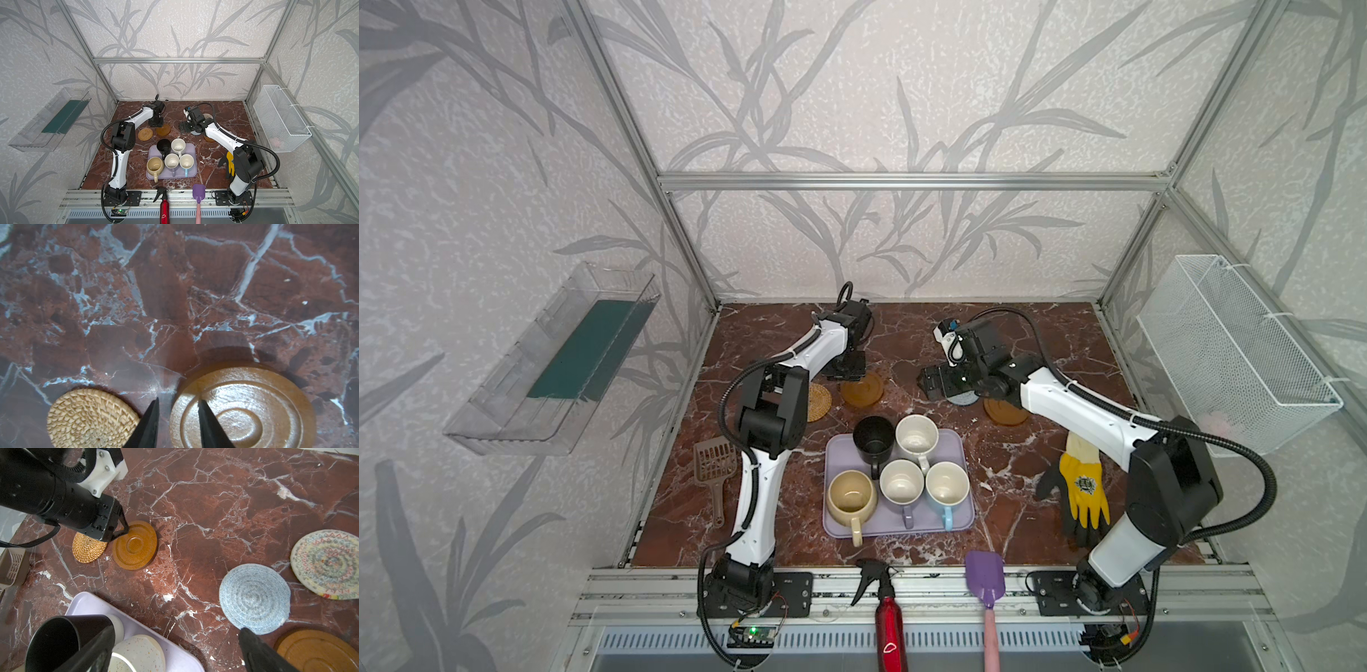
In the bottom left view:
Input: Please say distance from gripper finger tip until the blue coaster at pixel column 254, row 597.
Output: approx. 17.7 centimeters
